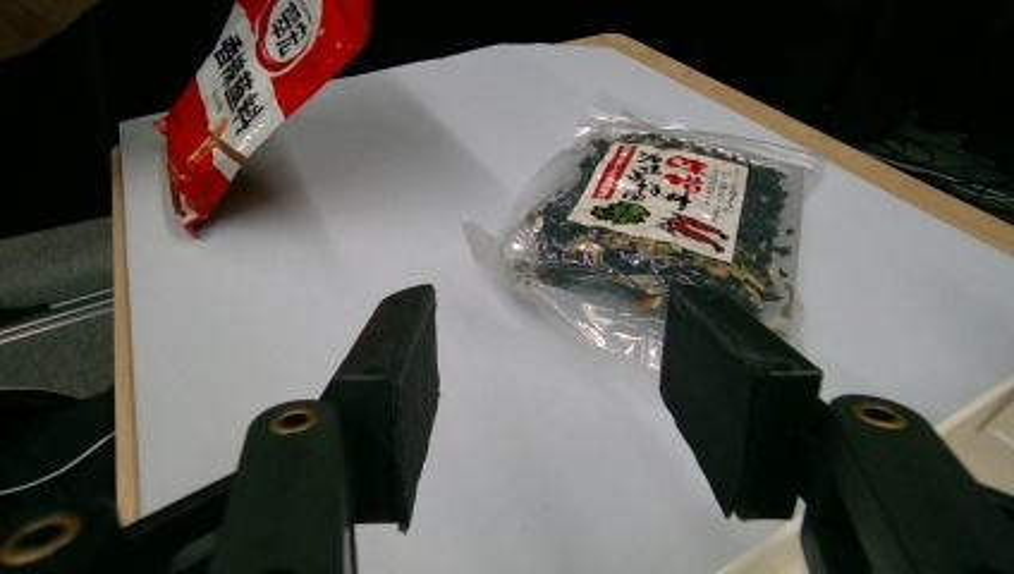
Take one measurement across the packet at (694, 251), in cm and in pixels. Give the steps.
Actual size ≈ 17.1 cm
Endpoints: (515, 217), (794, 271)
Size in the image = √((794 − 515)² + (271 − 217)²) = 284 px
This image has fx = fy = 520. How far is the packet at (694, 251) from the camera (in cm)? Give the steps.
Distance from the camera = focal length × actual size / size in the image = 520 × 17.1 / 284 = 31.3 cm
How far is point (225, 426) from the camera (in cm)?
25.1
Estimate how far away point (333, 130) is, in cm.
45.6
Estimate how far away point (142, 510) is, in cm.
22.3
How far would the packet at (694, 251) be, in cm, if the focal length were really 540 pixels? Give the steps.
Distance from the camera = focal length × actual size / size in the image = 540 × 17.1 / 284 = 32.5 cm
